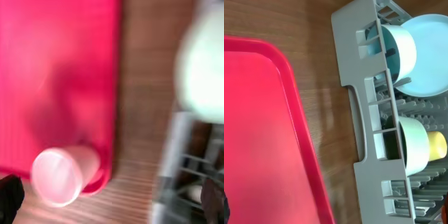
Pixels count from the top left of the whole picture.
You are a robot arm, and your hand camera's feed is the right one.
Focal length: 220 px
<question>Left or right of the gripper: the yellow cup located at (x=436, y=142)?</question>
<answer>The answer is right.</answer>
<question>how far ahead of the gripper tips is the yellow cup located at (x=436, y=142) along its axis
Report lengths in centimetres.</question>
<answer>Looks like 32.7 cm.</answer>
